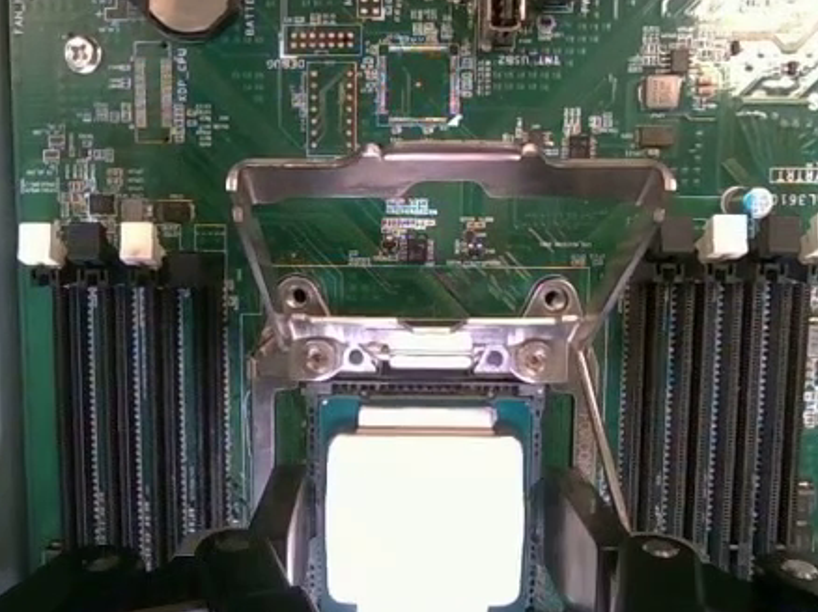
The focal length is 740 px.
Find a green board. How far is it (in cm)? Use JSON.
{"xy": [708, 49], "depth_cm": 15.3}
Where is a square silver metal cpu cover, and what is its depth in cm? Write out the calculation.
Position in the image: (426, 487)
Edge pixels: (325, 517), (523, 517)
Apparent size = 523 - 325 = 198 px
True size ≈ 4.2 cm
Depth = focal length · true size / apparent size = 740 · 4.2 / 198 = 15.7 cm
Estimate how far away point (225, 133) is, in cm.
15.8
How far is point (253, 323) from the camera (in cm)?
16.1
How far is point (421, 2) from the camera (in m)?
0.154
